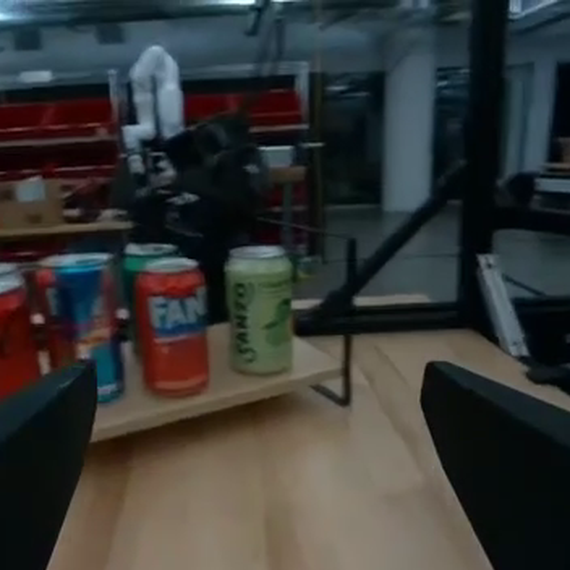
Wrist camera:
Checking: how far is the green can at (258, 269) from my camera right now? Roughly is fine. About 51 centimetres
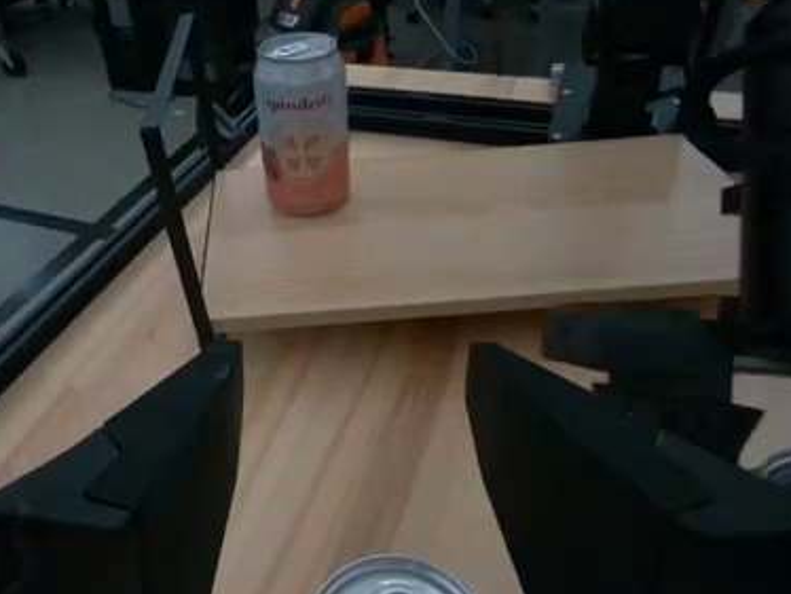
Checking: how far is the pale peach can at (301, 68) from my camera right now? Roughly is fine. About 45 centimetres
